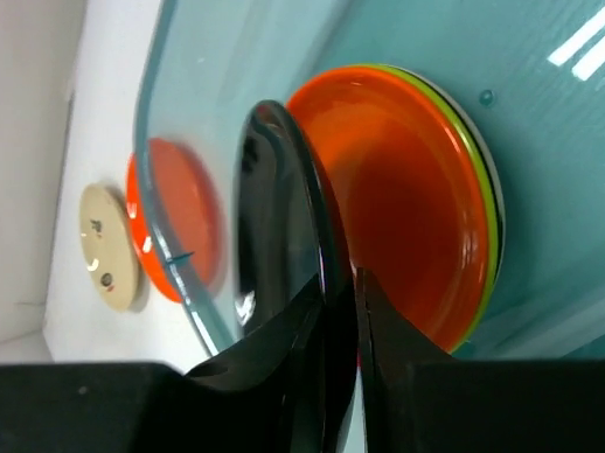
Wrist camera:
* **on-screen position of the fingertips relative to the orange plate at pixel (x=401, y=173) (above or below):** below
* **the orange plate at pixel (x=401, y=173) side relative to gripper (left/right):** right
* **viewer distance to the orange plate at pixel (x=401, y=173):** 201mm
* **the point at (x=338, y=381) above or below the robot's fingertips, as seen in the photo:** below
